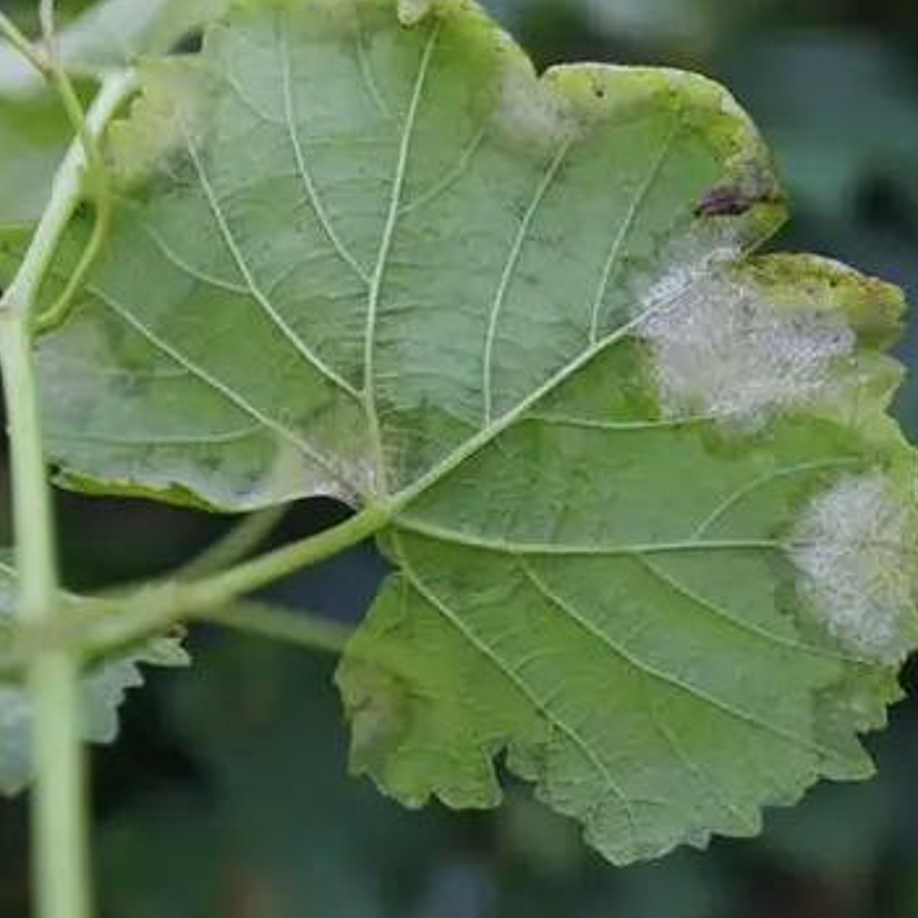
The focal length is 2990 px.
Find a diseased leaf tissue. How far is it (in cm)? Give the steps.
Pixel: (516, 401)
Endpoints: (163, 64), (861, 754)
Span in the image = √((861 - 163)² + (754 - 64)²) = 981 px
True span ≈ 10.0 cm
Distance = focal length · true span / span in the image = 2990 · 10.0 / 981 = 30.5 cm
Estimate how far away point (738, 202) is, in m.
0.299
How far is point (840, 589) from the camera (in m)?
0.302
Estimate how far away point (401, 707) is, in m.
0.308
